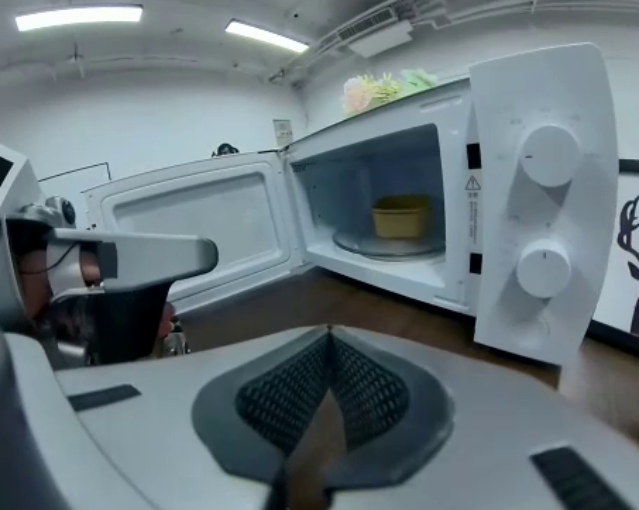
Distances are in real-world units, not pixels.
(1) distance from the spot at (x=196, y=330) to the spot at (x=186, y=59)?
Solution: About 152.8 inches, straight-line.
(2) Which is further into the scene, the spot at (x=360, y=285) or the spot at (x=509, y=282)?
Solution: The spot at (x=360, y=285) is the farther one.
(3) what depth is the spot at (x=196, y=330) at
Solution: Close to 12.4 inches.
(4) does the camera sit more than 200 inches from the spot at (x=186, y=59)
Yes or no?
Solution: no
(5) i need the depth for the spot at (x=490, y=202)
Solution: About 5.2 inches.
